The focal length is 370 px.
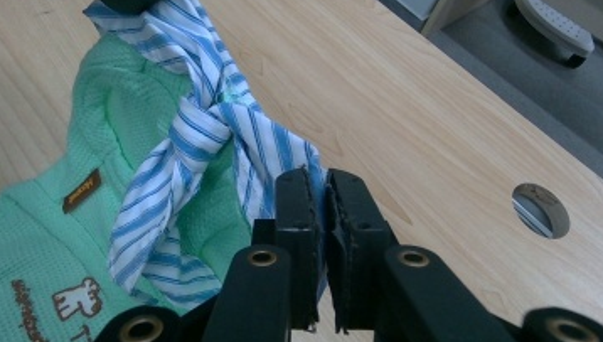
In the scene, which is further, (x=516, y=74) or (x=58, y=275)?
(x=516, y=74)

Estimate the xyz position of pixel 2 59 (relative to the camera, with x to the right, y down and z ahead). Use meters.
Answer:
(-0.222, -0.082, 0.261)

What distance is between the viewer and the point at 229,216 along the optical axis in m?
0.120

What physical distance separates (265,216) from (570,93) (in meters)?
1.539

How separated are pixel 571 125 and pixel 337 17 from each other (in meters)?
1.169

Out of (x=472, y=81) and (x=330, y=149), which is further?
(x=472, y=81)

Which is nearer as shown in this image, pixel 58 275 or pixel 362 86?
pixel 58 275

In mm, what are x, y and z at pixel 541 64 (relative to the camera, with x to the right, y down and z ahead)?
(858, -380, 1347)

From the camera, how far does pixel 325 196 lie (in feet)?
0.307

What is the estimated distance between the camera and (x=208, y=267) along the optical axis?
135 mm

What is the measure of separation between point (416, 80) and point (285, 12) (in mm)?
143

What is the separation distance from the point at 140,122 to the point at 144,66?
0.096 ft

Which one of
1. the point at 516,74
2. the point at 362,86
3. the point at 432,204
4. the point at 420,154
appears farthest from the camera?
the point at 516,74

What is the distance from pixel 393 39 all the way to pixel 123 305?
1.096 feet

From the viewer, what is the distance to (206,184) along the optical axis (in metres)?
0.123

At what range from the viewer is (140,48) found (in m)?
0.123

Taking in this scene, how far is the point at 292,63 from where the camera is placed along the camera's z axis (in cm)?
32.6

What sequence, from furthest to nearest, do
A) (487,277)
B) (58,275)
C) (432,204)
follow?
1. (432,204)
2. (487,277)
3. (58,275)

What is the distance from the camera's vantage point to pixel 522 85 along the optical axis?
4.138 feet

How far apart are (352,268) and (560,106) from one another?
1.454 metres

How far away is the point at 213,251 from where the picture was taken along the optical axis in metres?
0.130

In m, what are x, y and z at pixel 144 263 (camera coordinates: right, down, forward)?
(-0.046, 0.027, 0.105)

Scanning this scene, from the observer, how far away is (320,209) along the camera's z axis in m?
0.094
